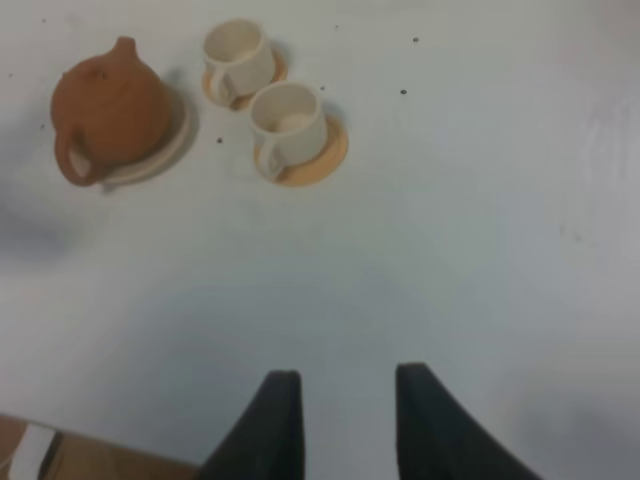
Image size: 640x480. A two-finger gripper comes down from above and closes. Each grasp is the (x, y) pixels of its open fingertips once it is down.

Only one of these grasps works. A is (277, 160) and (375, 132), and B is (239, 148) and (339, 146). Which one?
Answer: B

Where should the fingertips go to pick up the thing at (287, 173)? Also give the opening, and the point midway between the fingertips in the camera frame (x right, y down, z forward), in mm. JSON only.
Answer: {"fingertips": [[244, 152], [341, 126]], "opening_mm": 78, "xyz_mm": [-20, -81, 466]}

